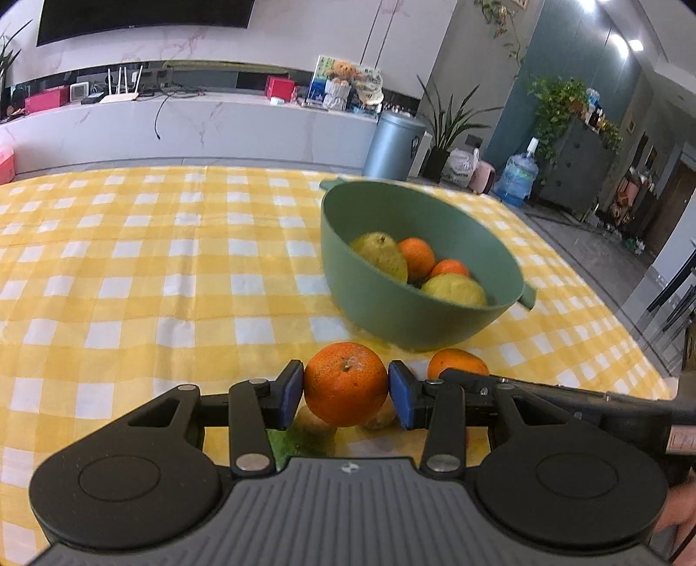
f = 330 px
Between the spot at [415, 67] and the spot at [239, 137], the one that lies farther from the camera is the spot at [415, 67].
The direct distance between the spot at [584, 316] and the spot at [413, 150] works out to 1.37 m.
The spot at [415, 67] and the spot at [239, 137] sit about 1.19 m from each other.
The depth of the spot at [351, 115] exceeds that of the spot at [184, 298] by 1.33 m.
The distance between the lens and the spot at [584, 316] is 0.43 m.
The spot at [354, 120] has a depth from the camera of 1.58 m.
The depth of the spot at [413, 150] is 1.55 m.
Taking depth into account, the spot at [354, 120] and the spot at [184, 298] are 1.63 m apart.
